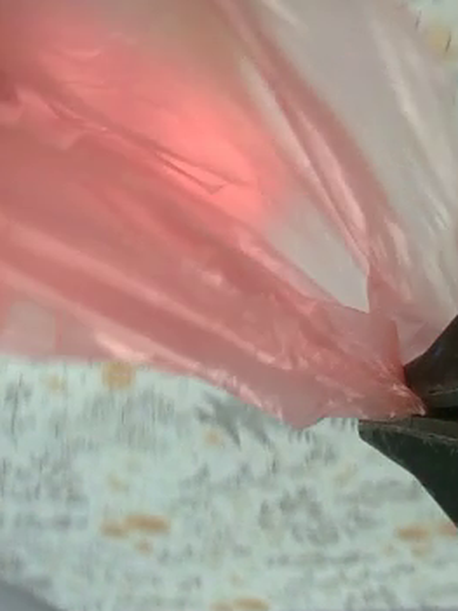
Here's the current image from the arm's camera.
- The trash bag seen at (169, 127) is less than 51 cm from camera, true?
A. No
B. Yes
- B.
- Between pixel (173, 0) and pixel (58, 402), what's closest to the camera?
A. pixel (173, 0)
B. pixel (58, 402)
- A.
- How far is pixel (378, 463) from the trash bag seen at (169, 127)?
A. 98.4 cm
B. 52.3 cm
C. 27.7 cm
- C.
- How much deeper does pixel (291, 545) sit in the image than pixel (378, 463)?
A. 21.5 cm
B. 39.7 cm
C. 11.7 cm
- C.
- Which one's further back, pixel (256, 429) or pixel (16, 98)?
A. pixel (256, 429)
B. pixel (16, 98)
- A.
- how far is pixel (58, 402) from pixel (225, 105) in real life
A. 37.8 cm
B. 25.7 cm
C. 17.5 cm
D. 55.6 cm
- B.
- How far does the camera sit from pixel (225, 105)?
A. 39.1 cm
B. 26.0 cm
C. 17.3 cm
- B.
